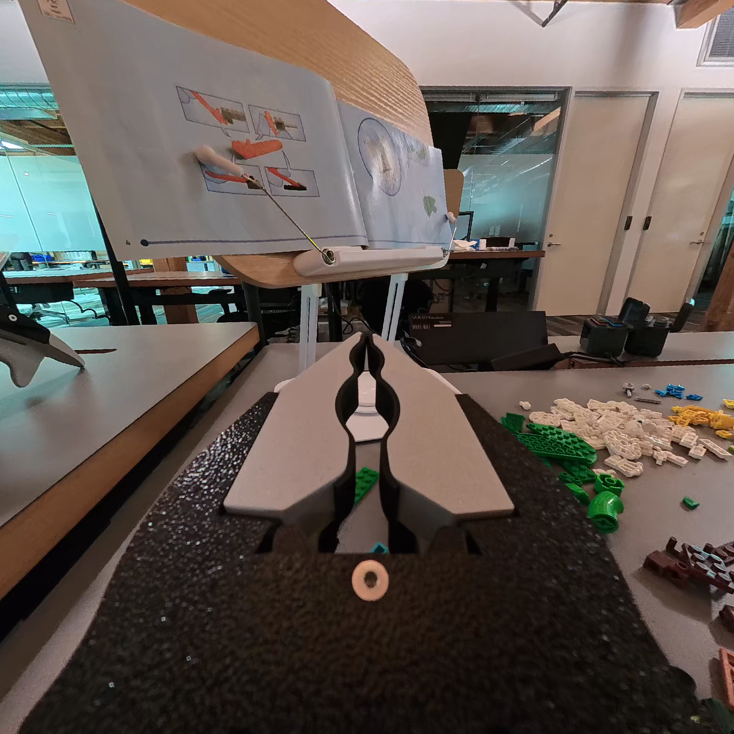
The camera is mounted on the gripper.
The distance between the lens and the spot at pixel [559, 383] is sixteen inches.
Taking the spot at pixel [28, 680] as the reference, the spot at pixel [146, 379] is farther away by seven inches.
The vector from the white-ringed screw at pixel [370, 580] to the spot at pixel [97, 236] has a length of one hundred ninety-three inches.
